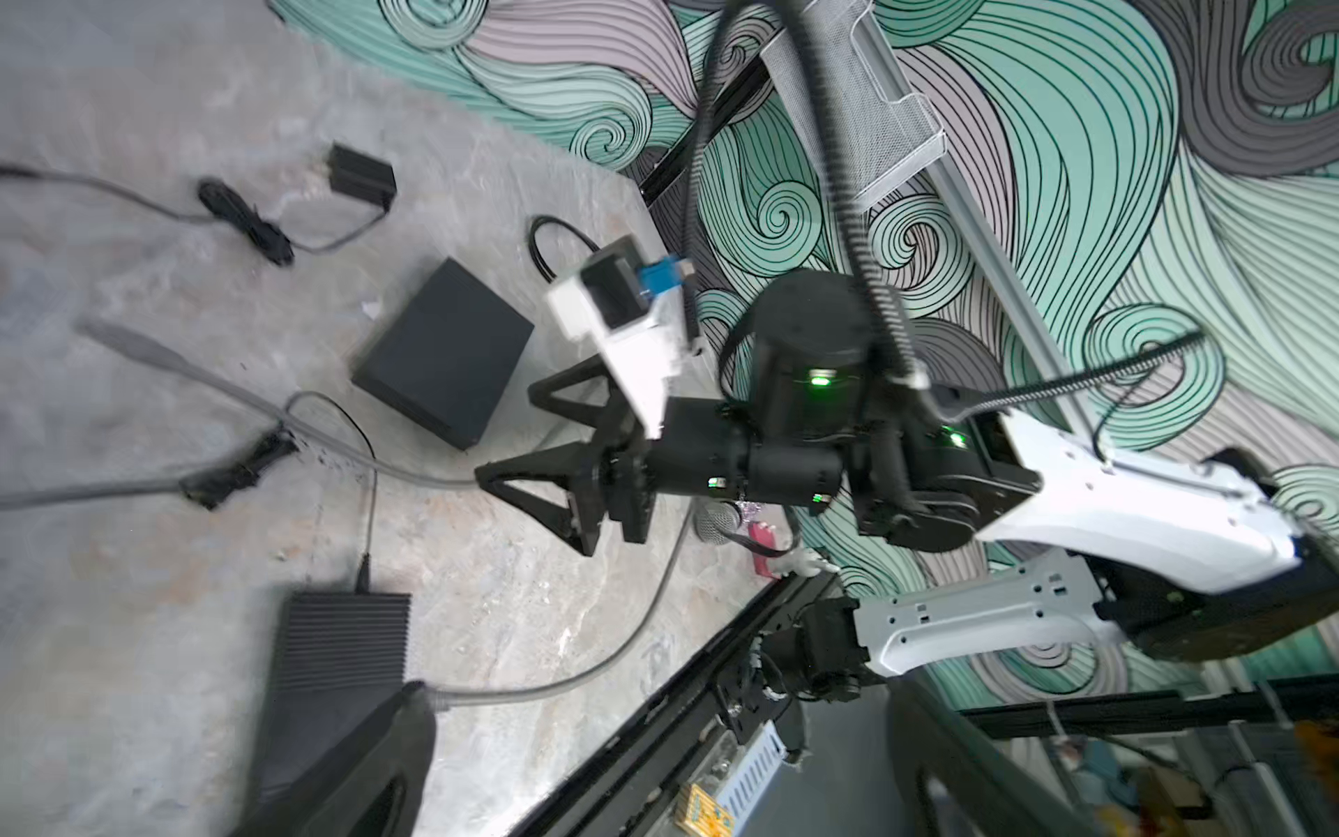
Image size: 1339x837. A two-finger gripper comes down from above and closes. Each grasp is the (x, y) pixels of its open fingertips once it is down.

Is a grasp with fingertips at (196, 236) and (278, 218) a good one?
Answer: Yes

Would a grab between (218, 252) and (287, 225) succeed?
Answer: Yes

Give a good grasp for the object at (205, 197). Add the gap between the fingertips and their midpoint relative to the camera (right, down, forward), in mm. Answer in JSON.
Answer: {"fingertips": [[215, 242], [274, 219]], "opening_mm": 50, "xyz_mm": [-314, -143, 356]}

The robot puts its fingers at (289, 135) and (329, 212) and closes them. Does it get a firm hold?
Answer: No

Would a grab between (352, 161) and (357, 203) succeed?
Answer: Yes

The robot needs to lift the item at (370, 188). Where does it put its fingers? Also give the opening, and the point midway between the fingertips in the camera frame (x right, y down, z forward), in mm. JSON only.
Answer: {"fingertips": [[329, 143], [363, 216]], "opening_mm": 76, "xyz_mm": [-291, -218, 437]}

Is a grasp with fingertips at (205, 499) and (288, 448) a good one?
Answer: No

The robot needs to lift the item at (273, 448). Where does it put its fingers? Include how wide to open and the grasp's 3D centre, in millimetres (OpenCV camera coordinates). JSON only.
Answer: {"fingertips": [[169, 519], [312, 433]], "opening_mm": 87, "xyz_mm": [-262, 24, 299]}

